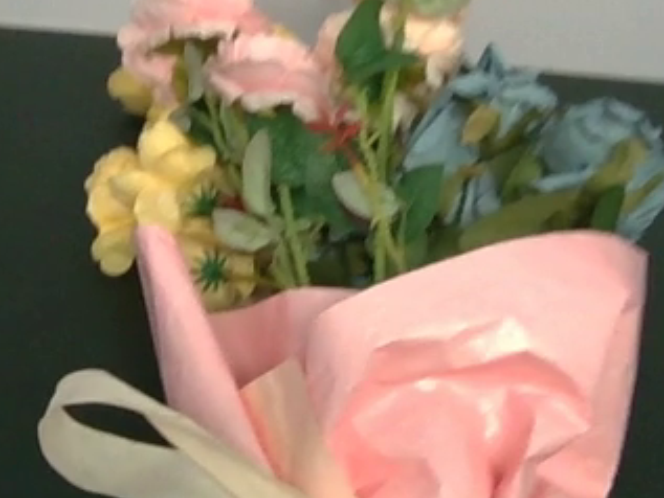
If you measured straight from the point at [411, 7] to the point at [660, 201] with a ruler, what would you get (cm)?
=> 16.0
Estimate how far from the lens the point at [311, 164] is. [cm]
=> 37.8
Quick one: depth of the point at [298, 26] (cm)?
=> 62.3
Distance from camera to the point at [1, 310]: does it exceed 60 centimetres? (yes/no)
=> no
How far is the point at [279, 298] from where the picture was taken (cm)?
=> 32.9
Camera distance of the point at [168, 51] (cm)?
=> 41.8
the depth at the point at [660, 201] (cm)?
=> 41.9
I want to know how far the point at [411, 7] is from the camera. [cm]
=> 39.2
